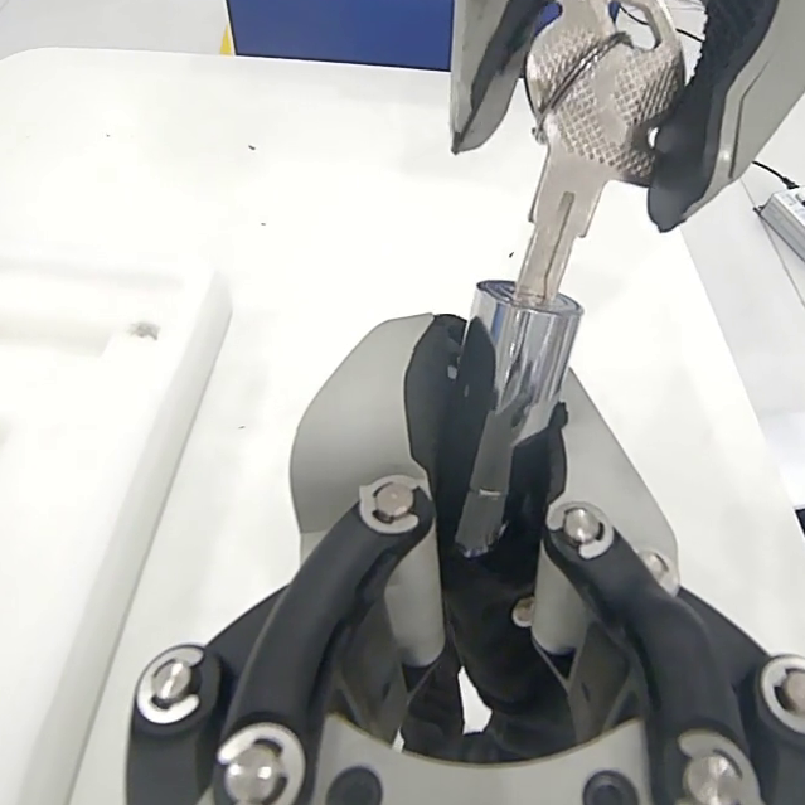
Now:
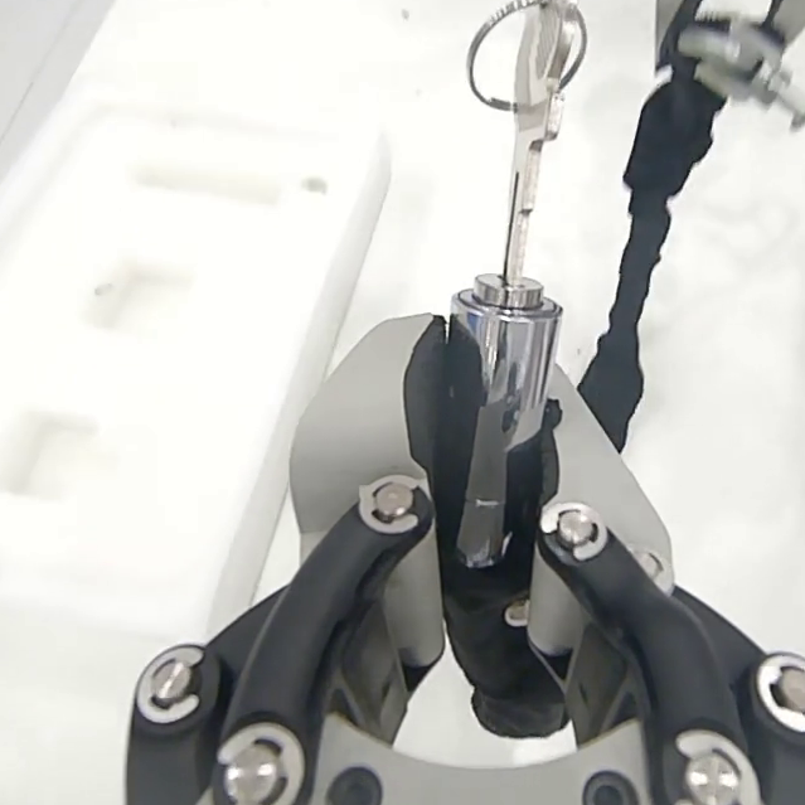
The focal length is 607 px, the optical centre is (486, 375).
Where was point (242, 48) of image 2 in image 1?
[79, 184]
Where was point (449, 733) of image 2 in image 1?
out of view
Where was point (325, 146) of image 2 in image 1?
[158, 289]
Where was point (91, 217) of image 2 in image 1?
out of view
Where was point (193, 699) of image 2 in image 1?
on the gripper
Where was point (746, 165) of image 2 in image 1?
[577, 285]
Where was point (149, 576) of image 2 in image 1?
out of view
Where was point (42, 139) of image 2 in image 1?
out of view
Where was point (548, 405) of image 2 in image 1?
on the gripper
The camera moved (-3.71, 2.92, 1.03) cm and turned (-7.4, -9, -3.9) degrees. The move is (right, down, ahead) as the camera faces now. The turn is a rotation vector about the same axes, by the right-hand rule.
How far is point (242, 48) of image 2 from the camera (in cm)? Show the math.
In image 1: (79, 184)
Lens distortion: too large to triangulate
Estimated depth ~ 45.6 cm
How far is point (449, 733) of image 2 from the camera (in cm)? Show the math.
In image 1: out of view, so can't triangulate
Estimated depth ~ 25.8 cm
